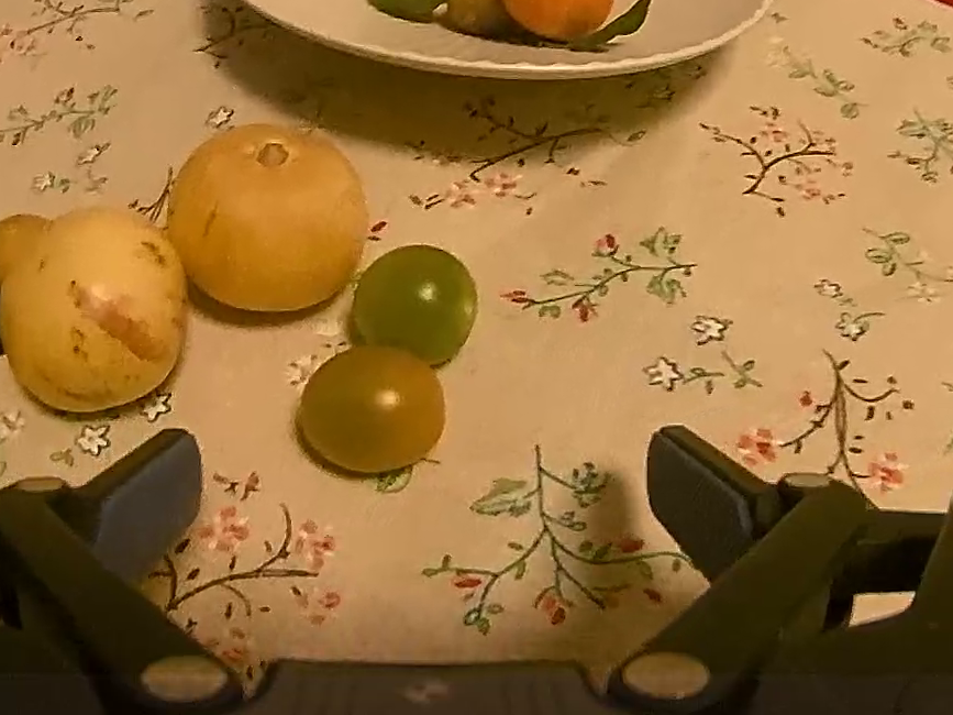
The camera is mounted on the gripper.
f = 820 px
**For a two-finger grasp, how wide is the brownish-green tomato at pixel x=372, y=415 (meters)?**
about 0.032 meters

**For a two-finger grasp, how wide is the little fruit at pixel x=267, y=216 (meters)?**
about 0.050 meters

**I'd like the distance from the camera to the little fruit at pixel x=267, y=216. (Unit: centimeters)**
about 19.1 centimeters

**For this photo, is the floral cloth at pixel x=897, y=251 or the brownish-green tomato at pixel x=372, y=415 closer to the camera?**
the brownish-green tomato

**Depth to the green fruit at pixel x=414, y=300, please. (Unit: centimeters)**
about 19.4 centimeters

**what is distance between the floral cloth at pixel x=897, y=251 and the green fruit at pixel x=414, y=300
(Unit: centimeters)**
about 15.3 centimeters

